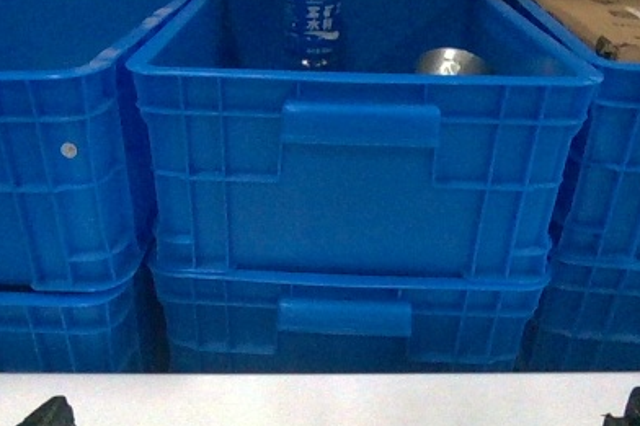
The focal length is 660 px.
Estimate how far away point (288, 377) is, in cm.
48.3
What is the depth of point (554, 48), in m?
0.494
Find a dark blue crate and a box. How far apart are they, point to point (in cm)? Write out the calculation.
Dark blue crate: at (373, 167), depth ≈ 45.8 cm
Box: at (634, 20), depth ≈ 61.7 cm
Offset in the image plane ≈ 31.0 cm
Depth offset = 61.7 − 45.8 = 15.9 cm
Straight-line distance = √(offset in the image plane² + depth offset²) = √(31.0² + 15.9²) = 34.8 cm
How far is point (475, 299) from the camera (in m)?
0.510
